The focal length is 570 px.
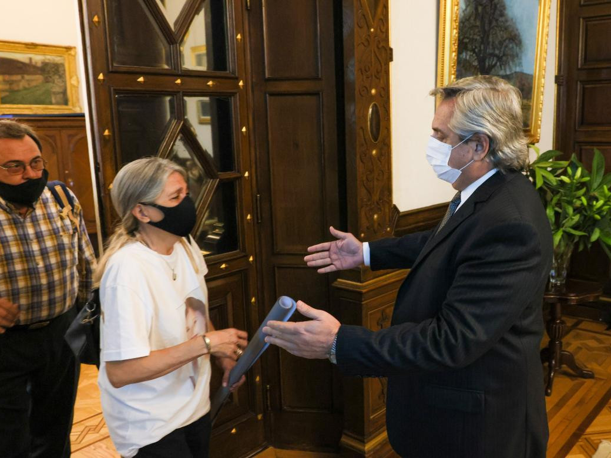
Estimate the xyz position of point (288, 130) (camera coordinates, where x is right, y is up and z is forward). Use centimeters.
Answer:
(-8, 49, 288)

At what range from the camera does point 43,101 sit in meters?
7.08

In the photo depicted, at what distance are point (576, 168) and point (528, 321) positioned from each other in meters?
3.07

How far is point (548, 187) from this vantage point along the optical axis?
4006mm

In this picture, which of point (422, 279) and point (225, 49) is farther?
point (225, 49)

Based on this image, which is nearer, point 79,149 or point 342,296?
point 342,296

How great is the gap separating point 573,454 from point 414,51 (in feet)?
7.80

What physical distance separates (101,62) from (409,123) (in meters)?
1.65

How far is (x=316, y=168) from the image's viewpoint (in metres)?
2.87

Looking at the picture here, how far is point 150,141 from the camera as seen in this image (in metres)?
2.42

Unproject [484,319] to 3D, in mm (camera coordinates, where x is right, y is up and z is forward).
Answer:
(458, -230, 1457)

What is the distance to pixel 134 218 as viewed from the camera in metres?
1.85

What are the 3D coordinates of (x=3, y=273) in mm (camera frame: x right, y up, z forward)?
(-1262, -185, 2404)

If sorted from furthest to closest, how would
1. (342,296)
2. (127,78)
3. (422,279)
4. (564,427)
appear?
(564,427), (342,296), (127,78), (422,279)

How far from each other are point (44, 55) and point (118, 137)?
5.70 metres

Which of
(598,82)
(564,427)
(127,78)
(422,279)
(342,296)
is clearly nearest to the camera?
(422,279)

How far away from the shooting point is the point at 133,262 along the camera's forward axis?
5.68 feet

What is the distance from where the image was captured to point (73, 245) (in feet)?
8.68

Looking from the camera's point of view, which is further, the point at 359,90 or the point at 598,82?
the point at 598,82

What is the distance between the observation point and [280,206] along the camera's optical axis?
9.65 feet

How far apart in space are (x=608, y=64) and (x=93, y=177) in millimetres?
4575

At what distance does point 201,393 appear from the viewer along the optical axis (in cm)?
195

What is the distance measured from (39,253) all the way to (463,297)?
1.86 metres
